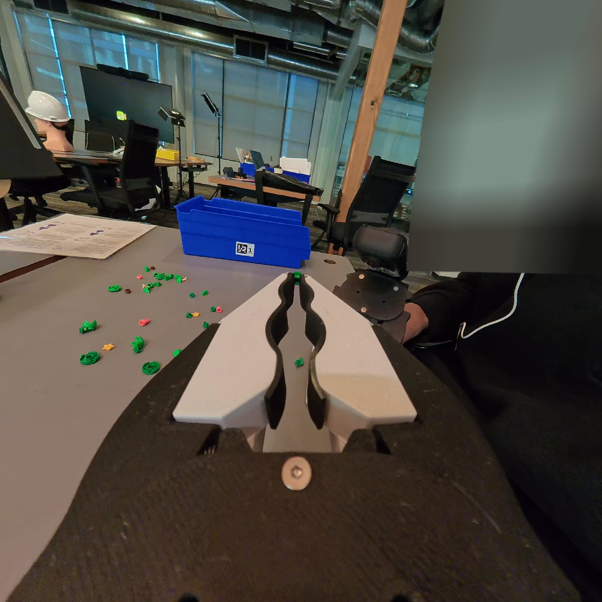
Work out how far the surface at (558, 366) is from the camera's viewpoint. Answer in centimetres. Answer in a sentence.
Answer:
I'd estimate 20.6 centimeters.
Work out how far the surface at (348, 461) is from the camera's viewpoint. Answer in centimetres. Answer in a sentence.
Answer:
I'd estimate 5.2 centimeters.
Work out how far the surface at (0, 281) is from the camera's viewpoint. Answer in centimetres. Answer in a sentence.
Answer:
I'd estimate 36.0 centimeters.
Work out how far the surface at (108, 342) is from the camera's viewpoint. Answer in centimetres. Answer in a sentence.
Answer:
I'd estimate 29.2 centimeters.
